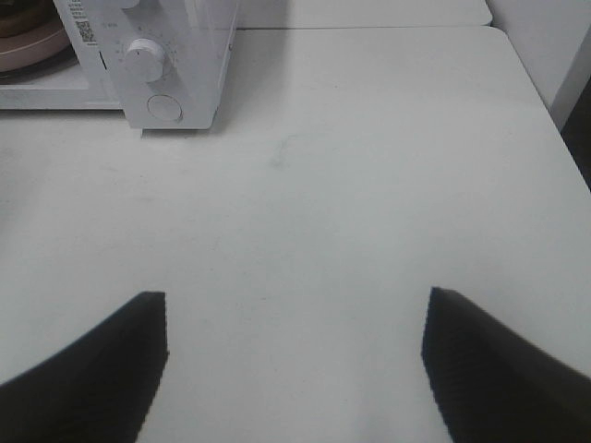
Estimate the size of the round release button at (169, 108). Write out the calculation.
Real span ~ 3.6 cm
Edge pixels: (148, 108), (181, 108)
Span in pixels = 181 - 148 = 33 px
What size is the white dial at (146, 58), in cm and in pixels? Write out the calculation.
Real span ~ 3.8 cm
Edge pixels: (137, 76), (155, 42)
Span in pixels = sqrt((155 - 137)**2 + (76 - 42)**2) = 38 px
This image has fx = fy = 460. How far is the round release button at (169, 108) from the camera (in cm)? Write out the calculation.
Distance = focal length * real span / span in pixels = 460 * 3.6 / 33 = 50.2 cm
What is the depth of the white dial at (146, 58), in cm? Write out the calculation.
Distance = focal length * real span / span in pixels = 460 * 3.8 / 38 = 46.0 cm
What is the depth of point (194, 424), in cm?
33.8
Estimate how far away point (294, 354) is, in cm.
36.8
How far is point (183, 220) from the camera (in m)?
0.46
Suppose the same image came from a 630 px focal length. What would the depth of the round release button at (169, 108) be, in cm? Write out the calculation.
Distance = focal length * real span / span in pixels = 630 * 3.6 / 33 = 68.7 cm
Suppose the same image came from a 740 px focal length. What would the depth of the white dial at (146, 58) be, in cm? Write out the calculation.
Distance = focal length * real span / span in pixels = 740 * 3.8 / 38 = 74.0 cm
